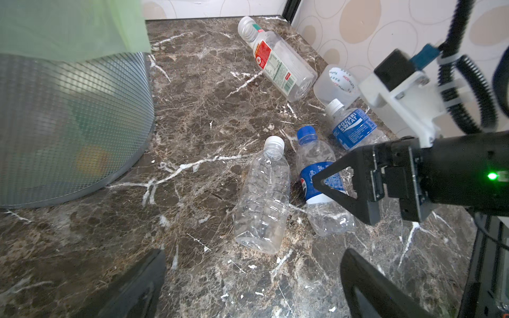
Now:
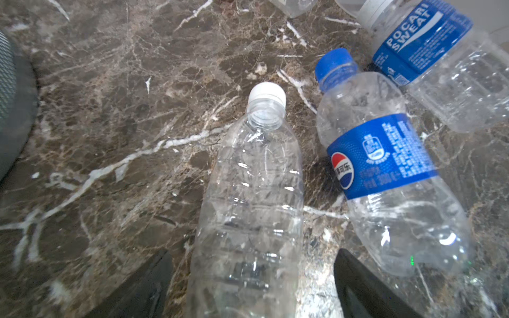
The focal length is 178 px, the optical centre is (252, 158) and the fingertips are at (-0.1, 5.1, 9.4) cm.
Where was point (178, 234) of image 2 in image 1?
[223, 205]
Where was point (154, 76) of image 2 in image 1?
[214, 120]
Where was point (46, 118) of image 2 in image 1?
[158, 133]
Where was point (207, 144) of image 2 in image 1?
[240, 161]
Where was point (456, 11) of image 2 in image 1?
[368, 119]
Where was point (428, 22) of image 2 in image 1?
[356, 122]
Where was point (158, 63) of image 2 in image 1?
[216, 114]
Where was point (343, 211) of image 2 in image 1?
[308, 209]
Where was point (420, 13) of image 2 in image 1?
[352, 116]
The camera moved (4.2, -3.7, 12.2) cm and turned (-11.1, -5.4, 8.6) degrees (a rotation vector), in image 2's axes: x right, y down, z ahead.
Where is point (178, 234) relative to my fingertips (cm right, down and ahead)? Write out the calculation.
Match in image 1: (223, 205)
Lens distortion: small
Corrected for the turn = (223, 205) rotated by (11.1, 5.4, -8.6) degrees = (245, 172)
Disparity in x = 245 - 178 = 67 px
Pixels from centre = 245 - 252 = -7 px
Depth = (focal length * move right - pixels from centre * move ahead) / disparity = (178 * 4.2 - (-7) * 12.2) / 67 = (747.6 - (-85.4)) / 67 = 833 / 67 = 12.4 cm
Right of the camera ≈ -5.2 cm
Down from the camera ≈ 4.9 cm
Offset = (right, down, depth) - fingertips = (-5.2, 4.9, 12.4) - (-0.1, 5.1, 9.4) = (-5.1, -0.2, 3.0) cm
Between the fingers? no
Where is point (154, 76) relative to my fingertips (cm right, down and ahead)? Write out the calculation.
Match in image 1: (214, 120)
Lens distortion: small
Corrected for the turn = (214, 120) rotated by (11.1, 5.4, -8.6) degrees = (221, 88)
Disparity in x = 221 - 154 = 67 px
Pixels from centre = 221 - 252 = -31 px
Depth = (focal length * move right - pixels from centre * move ahead) / disparity = (178 * 4.2 - (-31) * 12.2) / 67 = (747.6 - (-378.2)) / 67 = 1125.8 / 67 = 16.8 cm
Right of the camera ≈ -9.2 cm
Down from the camera ≈ -7.3 cm
Offset = (right, down, depth) - fingertips = (-9.2, -7.3, 16.8) - (-0.1, 5.1, 9.4) = (-9.1, -12.4, 7.4) cm
Between the fingers? no
